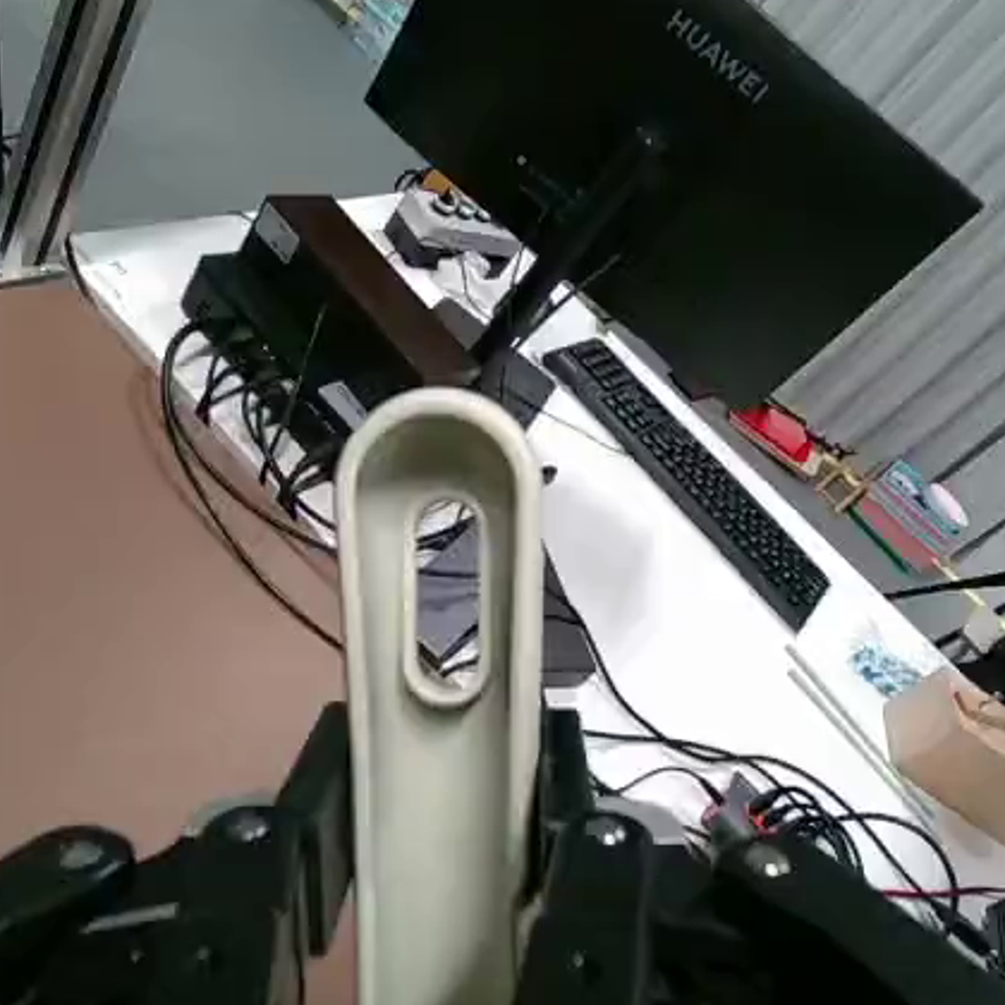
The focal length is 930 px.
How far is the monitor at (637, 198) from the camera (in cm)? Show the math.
Actual size ≈ 51.9 cm
Endpoints: (414, 2), (813, 352)
Size in the image = √((813 − 414)² + (352 − 2)²) = 531 px
Distance = focal length × actual size ÷ size in the image = 930 × 51.9 ÷ 531 = 90.9 cm
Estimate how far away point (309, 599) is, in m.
0.689
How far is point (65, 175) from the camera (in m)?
0.707
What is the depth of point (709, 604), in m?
1.003
